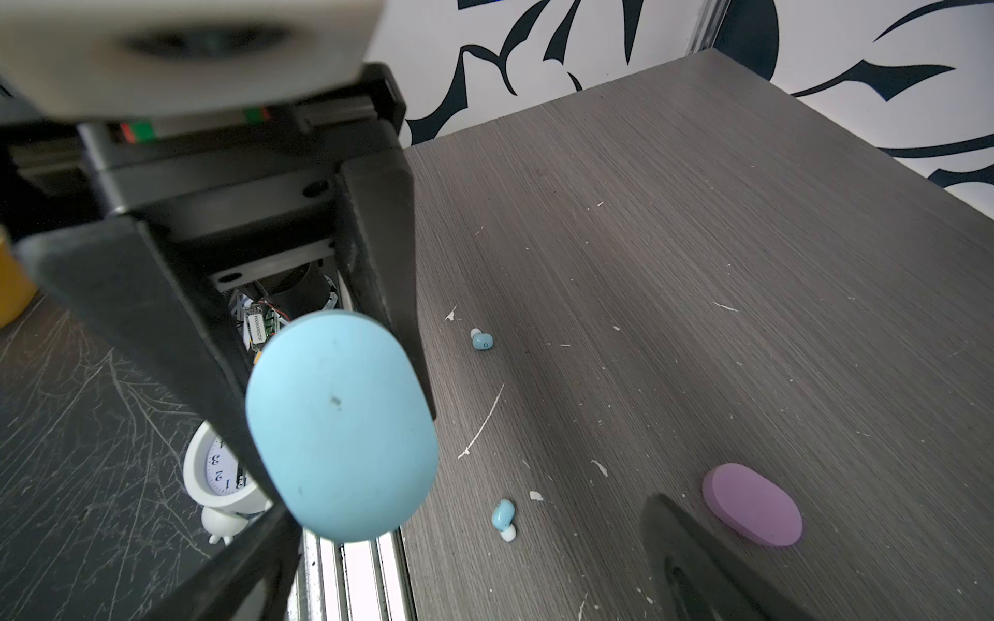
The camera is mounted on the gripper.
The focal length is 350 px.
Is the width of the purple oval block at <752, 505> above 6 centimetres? No.
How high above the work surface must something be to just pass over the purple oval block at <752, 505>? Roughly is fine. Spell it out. Three centimetres.
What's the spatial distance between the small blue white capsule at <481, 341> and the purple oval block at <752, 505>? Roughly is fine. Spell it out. Twenty-five centimetres.
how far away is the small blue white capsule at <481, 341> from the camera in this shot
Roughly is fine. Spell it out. Thirty-six centimetres.
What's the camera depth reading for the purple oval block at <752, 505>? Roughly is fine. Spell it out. Twenty-five centimetres.
